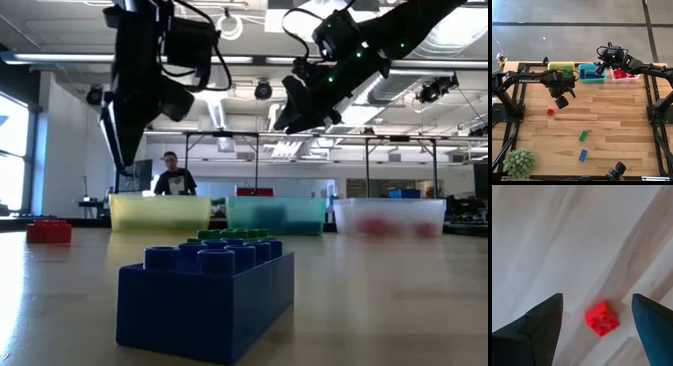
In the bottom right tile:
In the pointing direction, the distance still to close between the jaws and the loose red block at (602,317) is 7 centimeters.
